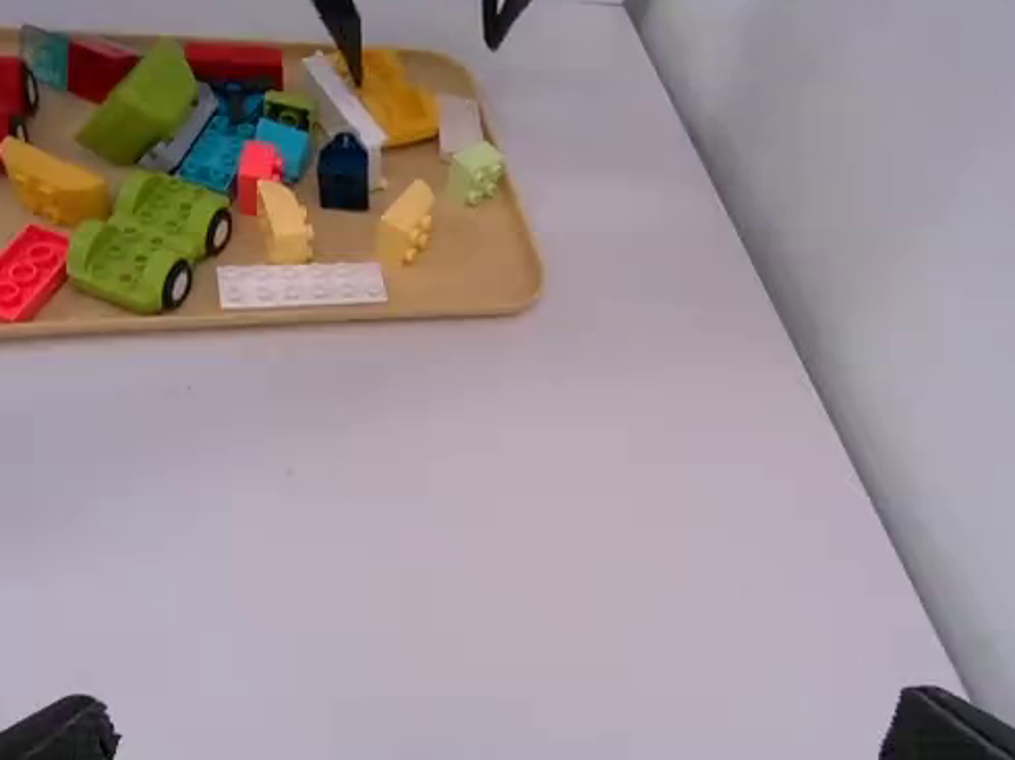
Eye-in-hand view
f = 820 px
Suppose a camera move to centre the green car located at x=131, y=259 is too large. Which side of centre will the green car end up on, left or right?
right
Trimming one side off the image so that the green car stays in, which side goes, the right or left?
right
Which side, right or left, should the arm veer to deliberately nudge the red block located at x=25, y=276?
left
